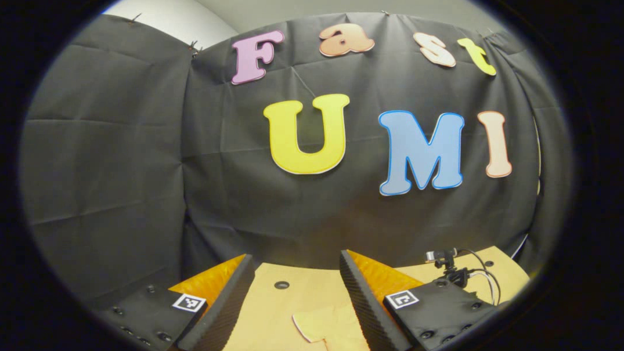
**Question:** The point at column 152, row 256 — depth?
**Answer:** 57.5 centimetres

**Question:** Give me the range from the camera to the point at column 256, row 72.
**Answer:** 83.3 centimetres

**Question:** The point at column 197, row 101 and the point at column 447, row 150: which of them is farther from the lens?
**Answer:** the point at column 197, row 101

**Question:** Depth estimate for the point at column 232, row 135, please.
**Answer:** 81.4 centimetres

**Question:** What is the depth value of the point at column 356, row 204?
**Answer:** 71.1 centimetres

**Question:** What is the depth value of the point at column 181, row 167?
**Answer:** 89.6 centimetres

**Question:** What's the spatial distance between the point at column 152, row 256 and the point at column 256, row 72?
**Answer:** 124.2 centimetres

